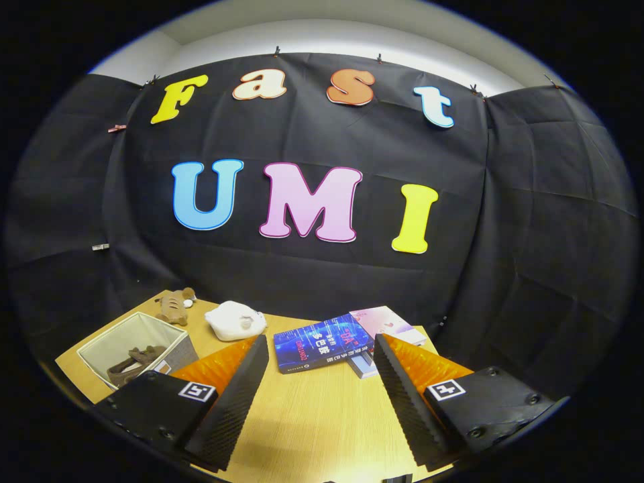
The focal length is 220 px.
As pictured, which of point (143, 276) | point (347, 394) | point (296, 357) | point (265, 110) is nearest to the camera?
point (347, 394)

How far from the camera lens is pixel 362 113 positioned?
0.718 m

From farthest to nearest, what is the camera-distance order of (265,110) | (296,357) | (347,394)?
(265,110) → (296,357) → (347,394)

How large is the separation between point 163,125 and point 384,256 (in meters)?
1.258

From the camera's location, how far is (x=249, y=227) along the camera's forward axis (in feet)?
2.649

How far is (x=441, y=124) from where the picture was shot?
728 millimetres

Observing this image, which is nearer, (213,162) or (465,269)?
(213,162)

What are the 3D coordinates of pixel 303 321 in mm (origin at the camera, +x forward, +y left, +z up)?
(764, 69, -340)

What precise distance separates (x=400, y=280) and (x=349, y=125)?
2.447 ft

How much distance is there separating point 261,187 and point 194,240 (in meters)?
0.391

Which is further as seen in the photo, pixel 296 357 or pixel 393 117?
pixel 393 117

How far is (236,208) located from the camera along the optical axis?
0.793 m

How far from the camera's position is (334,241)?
82.3 centimetres

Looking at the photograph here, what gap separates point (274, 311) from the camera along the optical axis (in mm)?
881

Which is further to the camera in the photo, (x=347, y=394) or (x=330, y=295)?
(x=330, y=295)

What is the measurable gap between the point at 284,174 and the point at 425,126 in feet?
2.065

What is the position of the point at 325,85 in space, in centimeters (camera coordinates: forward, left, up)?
(68.8, -1.1, 74.3)

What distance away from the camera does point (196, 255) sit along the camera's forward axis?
0.837 metres

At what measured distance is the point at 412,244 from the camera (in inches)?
32.95

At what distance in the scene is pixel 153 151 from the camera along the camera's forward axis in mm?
730

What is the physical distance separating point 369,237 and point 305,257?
25.7 centimetres

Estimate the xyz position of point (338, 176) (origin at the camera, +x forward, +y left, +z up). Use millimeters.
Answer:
(769, -59, 274)

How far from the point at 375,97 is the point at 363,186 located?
46.0 cm
